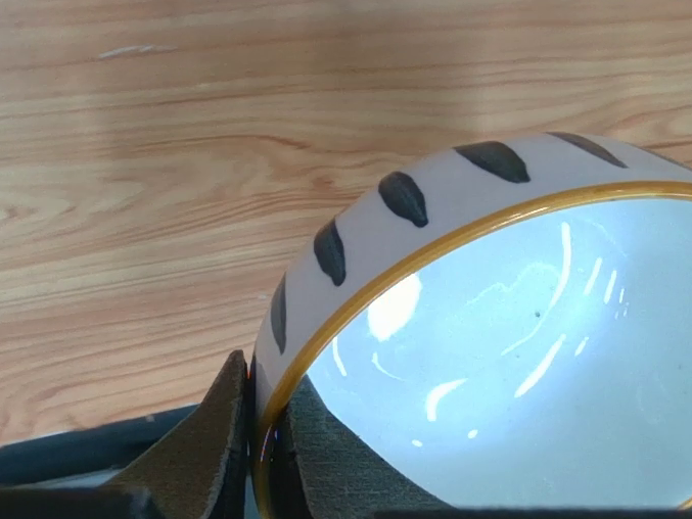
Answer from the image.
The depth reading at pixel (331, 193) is 0.200 m.
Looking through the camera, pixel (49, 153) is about 0.165 m away.
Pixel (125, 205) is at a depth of 0.179 m.
